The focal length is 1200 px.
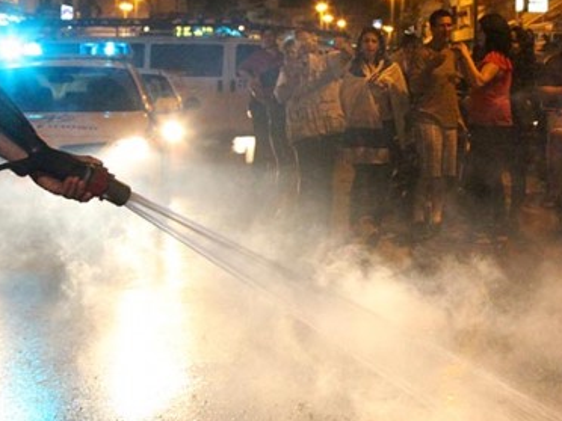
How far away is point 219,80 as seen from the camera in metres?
20.0

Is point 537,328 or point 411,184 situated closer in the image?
point 537,328

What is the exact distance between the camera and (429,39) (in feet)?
39.7

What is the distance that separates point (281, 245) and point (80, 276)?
5.80 ft

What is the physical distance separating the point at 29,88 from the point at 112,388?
297 inches

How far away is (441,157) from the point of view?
11747 mm

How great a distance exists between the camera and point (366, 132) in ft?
36.5

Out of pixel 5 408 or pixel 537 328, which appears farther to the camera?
pixel 537 328

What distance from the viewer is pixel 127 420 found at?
18.8ft

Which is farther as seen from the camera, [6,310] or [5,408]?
[6,310]

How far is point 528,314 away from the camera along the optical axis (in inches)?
309

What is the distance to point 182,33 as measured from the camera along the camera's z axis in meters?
21.3

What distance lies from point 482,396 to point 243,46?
48.6ft

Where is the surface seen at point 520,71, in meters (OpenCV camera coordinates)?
(2.75, -1.60, 13.57)

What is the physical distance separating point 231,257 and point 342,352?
7.46ft

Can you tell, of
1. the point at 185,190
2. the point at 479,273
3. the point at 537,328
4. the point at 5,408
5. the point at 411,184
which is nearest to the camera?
the point at 5,408

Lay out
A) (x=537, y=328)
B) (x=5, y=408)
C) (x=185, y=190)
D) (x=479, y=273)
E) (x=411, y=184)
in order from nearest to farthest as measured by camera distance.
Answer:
1. (x=5, y=408)
2. (x=537, y=328)
3. (x=479, y=273)
4. (x=411, y=184)
5. (x=185, y=190)

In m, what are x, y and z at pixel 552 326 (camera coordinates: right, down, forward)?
(1.73, 0.75, 7.54)

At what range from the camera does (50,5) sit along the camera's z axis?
69.0m

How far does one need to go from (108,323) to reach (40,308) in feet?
2.46

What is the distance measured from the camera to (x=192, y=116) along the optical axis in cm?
1886

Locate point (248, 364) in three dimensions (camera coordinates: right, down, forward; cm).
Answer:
(-18, 87, 685)

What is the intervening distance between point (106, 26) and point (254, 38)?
96.2 inches
